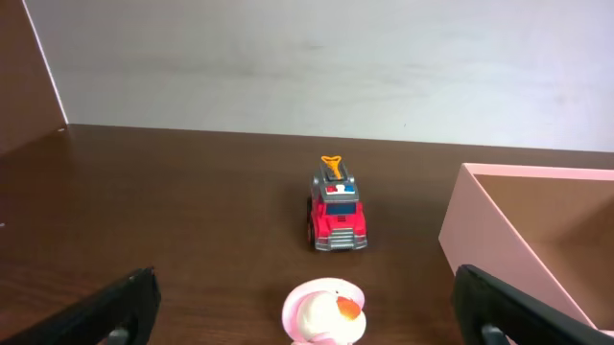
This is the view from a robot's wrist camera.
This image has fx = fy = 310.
Input: With y measured upward from the image's bottom edge, which of the pink-hatted duck or the red toy truck comes first when sorting by y descending?
A: the pink-hatted duck
B: the red toy truck
Output: B
Input: Which would a lidar pulse from the camera bounce back from sooner: the red toy truck or the pink-hatted duck?
A: the pink-hatted duck
B: the red toy truck
Output: A
Input: Suppose a laser rangefinder on the camera measures both. Which reflection returns sooner, the red toy truck or the pink-hatted duck?
A: the red toy truck
B: the pink-hatted duck
Output: B
Input: Suppose the image is a map with north at the top. Is the pink-hatted duck north of the red toy truck?
A: yes
B: no
Output: B
